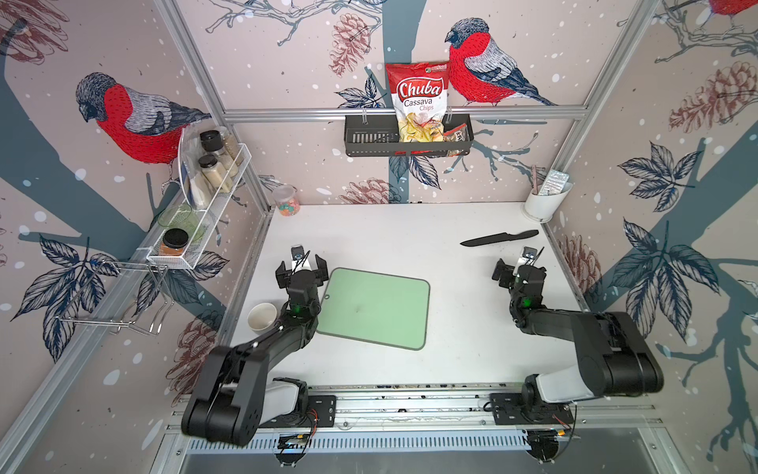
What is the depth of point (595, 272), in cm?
94.5
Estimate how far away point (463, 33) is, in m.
0.81
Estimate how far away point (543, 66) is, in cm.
86.6
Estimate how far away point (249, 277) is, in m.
1.03
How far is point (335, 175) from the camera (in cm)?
117.4
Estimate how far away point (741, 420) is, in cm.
56.8
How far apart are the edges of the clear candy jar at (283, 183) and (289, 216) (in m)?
0.14
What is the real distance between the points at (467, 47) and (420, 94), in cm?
19.9
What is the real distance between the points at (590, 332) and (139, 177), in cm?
99.7
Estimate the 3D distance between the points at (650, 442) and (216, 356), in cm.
99.7
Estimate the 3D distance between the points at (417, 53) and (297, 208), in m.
0.74
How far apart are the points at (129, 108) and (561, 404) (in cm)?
116.5
